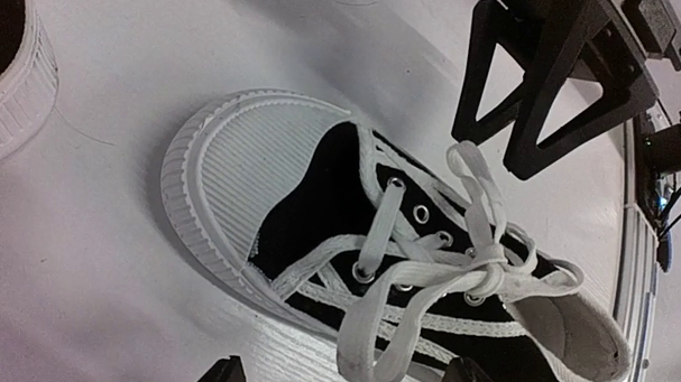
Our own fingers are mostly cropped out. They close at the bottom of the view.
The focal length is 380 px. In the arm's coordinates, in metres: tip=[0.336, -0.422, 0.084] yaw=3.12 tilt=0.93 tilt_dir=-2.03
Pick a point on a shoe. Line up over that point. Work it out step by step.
Shoe: pixel (328, 227)
Where the gripper would land: (344, 373)
Gap right in the image: about 0.008 m (measured parallel to the ground, though from here the point appears left of the landing spot)
Gap up in the image: about 0.049 m
Image right, in the arm's axes = (cos(yaw), sin(yaw)) = (cos(3.12), sin(3.12)) = (-1.000, 0.022)
Image up, in the arm's axes = (-sin(yaw), cos(yaw)) = (-0.022, -1.000)
Move = gap right * image right + gap up * image up = 0.008 * (-1.000, 0.022) + 0.049 * (-0.022, -1.000) = (-0.009, -0.049) m
New position = tip + move = (0.336, -0.422) + (-0.009, -0.049) = (0.327, -0.471) m
Distance to move = sqrt((-0.009)^2 + (-0.049)^2) = 0.050 m
Lined up to begin with (within 0.02 m)? 0.050 >= 0.02, so no
